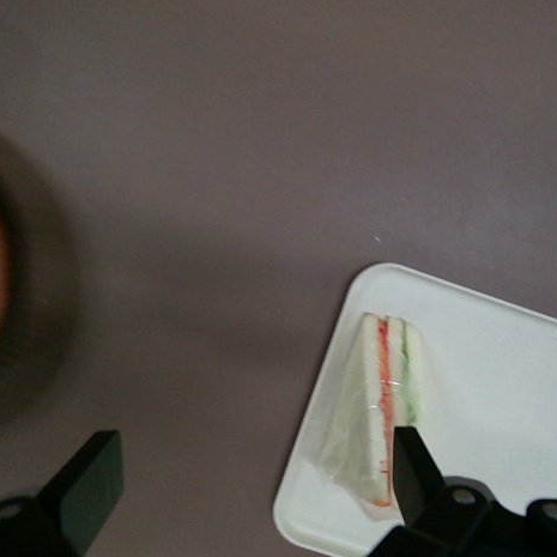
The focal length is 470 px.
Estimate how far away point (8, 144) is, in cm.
39.0
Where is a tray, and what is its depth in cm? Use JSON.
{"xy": [546, 407], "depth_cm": 40.7}
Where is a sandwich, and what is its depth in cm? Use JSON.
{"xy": [379, 400], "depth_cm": 35.9}
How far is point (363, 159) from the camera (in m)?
0.391
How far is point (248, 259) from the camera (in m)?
0.399
